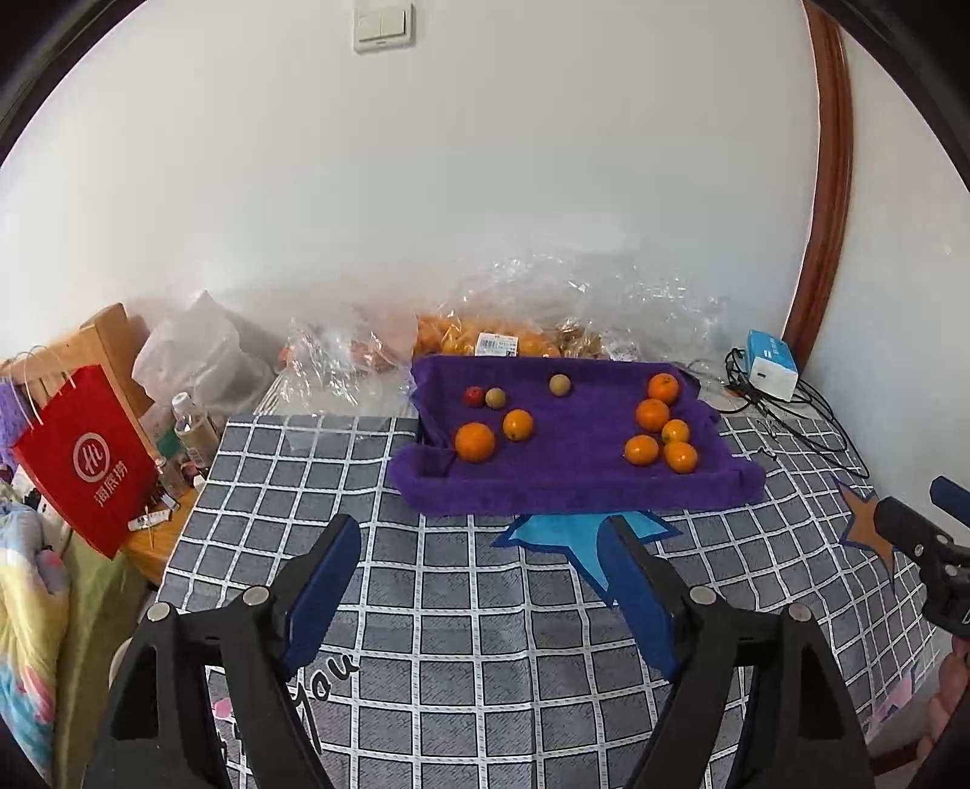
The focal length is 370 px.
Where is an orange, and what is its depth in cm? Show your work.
Position in the image: (473, 439)
Opposite edges: (454, 442), (495, 442)
Span in pixels = 495 - 454 = 41 px
True span: about 4.0 cm
Distance = focal length * true span / span in pixels = 370 * 4.0 / 41 = 36.1 cm
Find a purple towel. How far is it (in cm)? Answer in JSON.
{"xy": [570, 467], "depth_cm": 36.3}
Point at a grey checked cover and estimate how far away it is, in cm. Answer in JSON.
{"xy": [466, 661], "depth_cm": 21.8}
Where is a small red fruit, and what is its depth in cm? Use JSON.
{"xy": [473, 396], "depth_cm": 42.8}
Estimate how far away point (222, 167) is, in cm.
41.0
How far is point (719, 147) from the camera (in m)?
0.389
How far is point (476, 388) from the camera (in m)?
0.434
